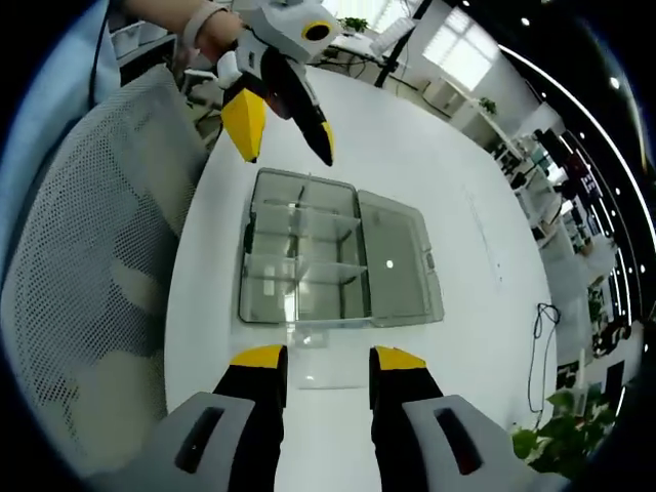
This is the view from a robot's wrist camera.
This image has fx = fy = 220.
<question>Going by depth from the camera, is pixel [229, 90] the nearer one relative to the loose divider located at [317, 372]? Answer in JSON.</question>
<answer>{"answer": true}</answer>
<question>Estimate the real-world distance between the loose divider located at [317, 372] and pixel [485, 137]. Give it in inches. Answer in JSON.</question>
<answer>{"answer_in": 167.0}</answer>
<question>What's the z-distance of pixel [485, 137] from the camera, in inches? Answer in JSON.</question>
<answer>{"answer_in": 104.9}</answer>
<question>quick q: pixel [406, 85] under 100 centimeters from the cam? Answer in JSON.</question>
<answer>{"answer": false}</answer>
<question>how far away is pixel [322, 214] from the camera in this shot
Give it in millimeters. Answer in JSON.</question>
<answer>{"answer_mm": 212}</answer>
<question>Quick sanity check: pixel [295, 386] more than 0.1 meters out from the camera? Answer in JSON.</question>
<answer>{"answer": true}</answer>
